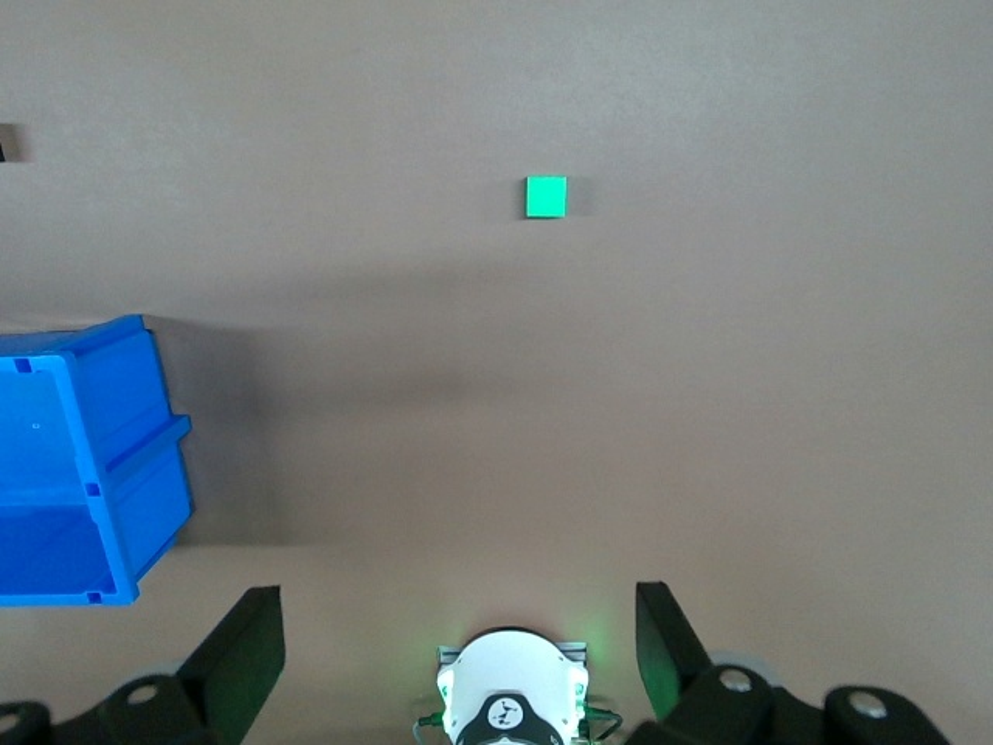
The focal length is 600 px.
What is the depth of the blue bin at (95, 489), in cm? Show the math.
Real span ≈ 26.2 cm
Opposite edges: (96, 326), (96, 602)
Span in the image = 602 - 326 = 276 px
Distance = focal length * real span / span in the image = 600 * 26.2 / 276 = 57.0 cm
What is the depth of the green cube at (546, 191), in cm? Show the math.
Real span ≈ 3.7 cm
Opposite edges: (546, 176), (546, 218)
Span in the image = 218 - 176 = 42 px
Distance = focal length * real span / span in the image = 600 * 3.7 / 42 = 52.9 cm
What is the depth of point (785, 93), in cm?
52.6
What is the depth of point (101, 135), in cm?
56.8
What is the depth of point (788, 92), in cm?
52.6
